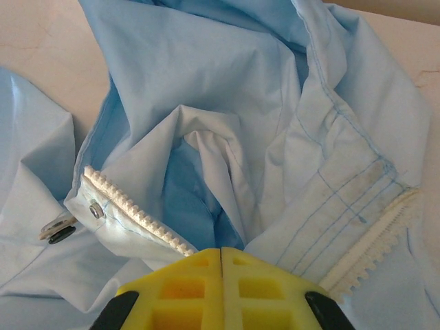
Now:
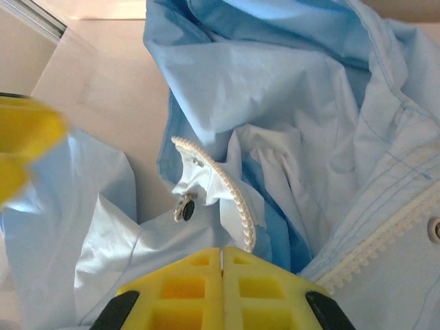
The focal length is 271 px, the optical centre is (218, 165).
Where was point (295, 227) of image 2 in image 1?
[234, 223]
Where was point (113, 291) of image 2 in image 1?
[34, 266]
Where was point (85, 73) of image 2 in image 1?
[40, 14]
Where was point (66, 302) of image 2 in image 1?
out of view
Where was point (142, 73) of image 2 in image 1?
hidden
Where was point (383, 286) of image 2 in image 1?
hidden
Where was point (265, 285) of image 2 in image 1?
on the gripper
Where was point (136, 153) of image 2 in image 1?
[85, 116]
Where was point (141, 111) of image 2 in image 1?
[96, 69]
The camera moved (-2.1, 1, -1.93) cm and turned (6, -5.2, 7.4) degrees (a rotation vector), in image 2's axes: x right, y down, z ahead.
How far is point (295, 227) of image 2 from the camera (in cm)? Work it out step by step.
Same point in image 1: (234, 223)
Lens distortion: small
With the camera's turn undone = (234, 223) rotated by (-6, 5.2, -7.4) degrees = (269, 250)
Shift in x = 269 - 295 = -26 px
Pixels from centre = 269 - 218 = 51 px
Depth = (focal length * move right - pixels from centre * move ahead) / shift = (271 * (-2.1) - 51 * (-1.93)) / (-26) = (-569.1 - (-98.43)) / (-26) = -470.67 / (-26) = 18.1 cm
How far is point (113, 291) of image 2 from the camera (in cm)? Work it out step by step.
Same point in image 1: (34, 266)
Lens distortion: small
With the camera's turn undone = (34, 266) rotated by (-6, 5.2, -7.4) degrees = (76, 315)
Shift in x = 76 - 113 = -37 px
Pixels from centre = 76 - 218 = -142 px
Depth = (focal length * move right - pixels from centre * move ahead) / shift = (271 * (-2.1) - (-142) * (-1.93)) / (-37) = (-569.1 - 274.06) / (-37) = -843.16 / (-37) = 22.8 cm
